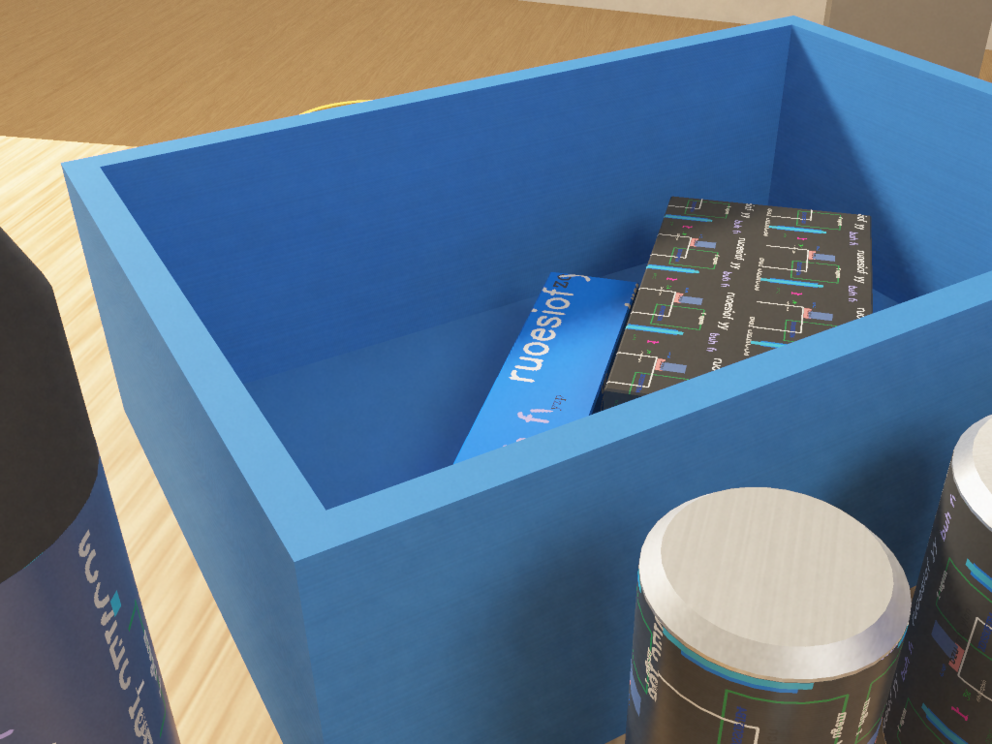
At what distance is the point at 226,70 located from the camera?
11.217 feet

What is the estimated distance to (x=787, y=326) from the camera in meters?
0.43

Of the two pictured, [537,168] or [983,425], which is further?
[537,168]

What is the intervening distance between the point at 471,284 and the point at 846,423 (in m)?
0.26

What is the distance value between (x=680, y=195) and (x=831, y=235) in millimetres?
108

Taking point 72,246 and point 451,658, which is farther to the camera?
point 72,246

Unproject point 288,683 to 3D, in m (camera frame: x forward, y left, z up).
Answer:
(0.294, 0.057, -0.085)

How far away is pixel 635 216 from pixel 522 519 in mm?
336

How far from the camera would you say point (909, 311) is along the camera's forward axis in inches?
12.61

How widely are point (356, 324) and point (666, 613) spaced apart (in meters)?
0.33

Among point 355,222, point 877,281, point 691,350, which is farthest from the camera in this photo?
point 877,281

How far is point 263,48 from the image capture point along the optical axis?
359.7cm

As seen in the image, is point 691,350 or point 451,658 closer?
point 451,658

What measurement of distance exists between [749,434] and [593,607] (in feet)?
0.21

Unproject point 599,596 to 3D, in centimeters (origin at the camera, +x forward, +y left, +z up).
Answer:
(29.9, -2.9, -6.2)

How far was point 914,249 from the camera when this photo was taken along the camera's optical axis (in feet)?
1.75

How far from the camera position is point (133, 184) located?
1.416ft

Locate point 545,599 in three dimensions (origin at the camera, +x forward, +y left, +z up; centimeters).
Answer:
(28.7, -1.3, -6.0)

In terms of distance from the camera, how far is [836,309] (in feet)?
1.45

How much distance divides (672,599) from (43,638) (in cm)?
11.9

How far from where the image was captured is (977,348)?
1.097 ft

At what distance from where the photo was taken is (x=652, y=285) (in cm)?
46.0

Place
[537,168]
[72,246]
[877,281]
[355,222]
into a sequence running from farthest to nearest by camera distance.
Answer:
[72,246]
[877,281]
[537,168]
[355,222]
